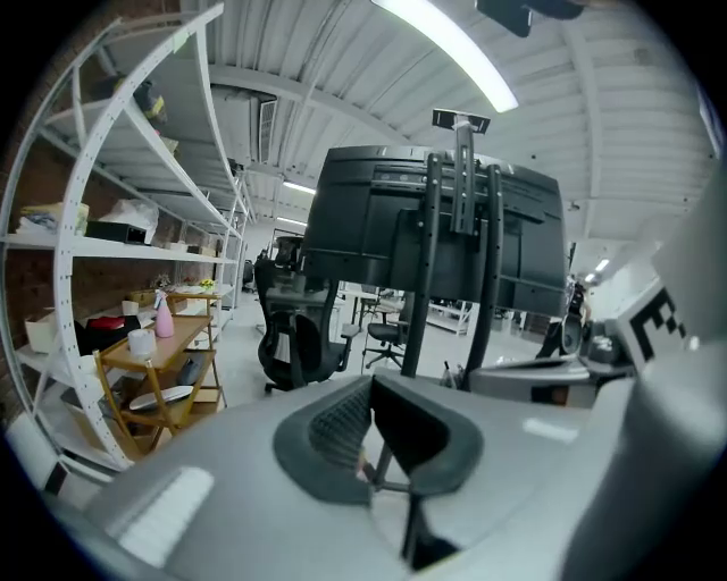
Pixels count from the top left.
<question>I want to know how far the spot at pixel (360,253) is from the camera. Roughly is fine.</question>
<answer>about 63 cm</answer>
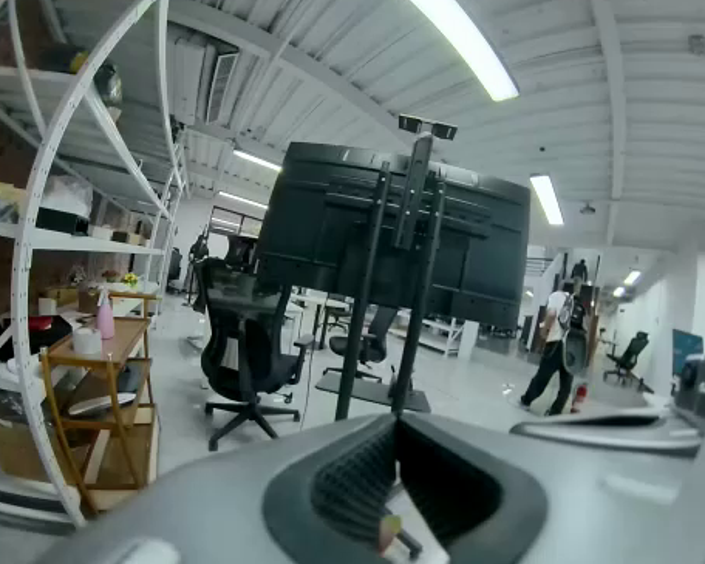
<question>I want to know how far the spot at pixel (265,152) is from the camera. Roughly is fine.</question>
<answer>about 328 cm</answer>
